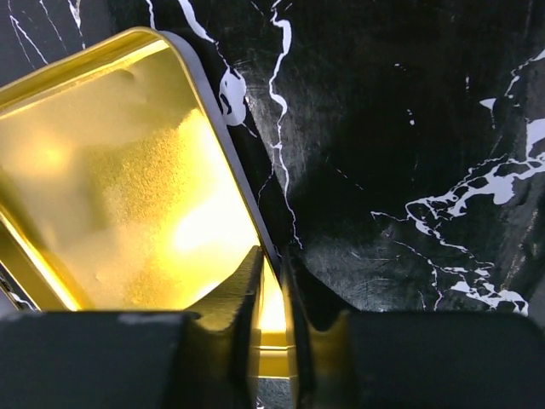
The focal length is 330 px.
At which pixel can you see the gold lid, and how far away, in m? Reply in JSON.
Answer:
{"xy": [128, 187], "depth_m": 0.162}

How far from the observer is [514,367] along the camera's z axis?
30 mm

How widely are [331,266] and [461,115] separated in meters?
0.080

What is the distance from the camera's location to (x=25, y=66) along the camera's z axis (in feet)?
0.471

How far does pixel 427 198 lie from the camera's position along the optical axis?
0.401 ft

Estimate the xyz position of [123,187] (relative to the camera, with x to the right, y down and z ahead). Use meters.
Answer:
(-0.075, -0.010, 0.163)

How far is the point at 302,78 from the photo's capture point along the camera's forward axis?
11.4cm

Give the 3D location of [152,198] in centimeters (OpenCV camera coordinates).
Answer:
(-6.0, -0.5, 16.1)

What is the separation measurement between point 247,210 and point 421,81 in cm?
7.9

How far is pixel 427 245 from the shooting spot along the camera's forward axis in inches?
5.18

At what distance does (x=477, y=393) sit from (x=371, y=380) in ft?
0.033

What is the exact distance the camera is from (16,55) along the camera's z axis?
14.2 centimetres

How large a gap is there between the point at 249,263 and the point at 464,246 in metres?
0.083

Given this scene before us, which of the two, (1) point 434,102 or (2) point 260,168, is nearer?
(1) point 434,102

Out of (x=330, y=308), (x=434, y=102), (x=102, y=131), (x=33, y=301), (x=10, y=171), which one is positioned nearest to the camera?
(x=330, y=308)

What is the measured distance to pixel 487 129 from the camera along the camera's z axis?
0.345 ft

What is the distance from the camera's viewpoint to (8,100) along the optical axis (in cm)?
15.4
